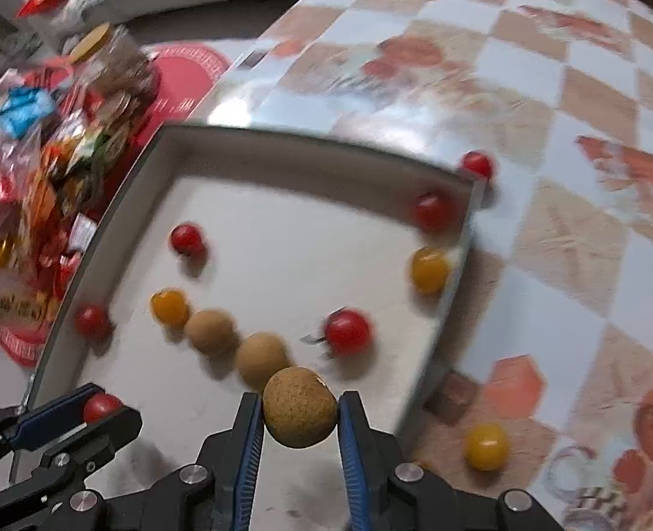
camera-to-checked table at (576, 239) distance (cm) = 16.9
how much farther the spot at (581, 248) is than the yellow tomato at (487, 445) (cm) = 3.4
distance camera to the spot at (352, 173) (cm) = 19.9
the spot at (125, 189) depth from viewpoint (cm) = 21.5
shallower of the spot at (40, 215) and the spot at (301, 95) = spot at (301, 95)
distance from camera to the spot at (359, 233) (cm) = 19.6
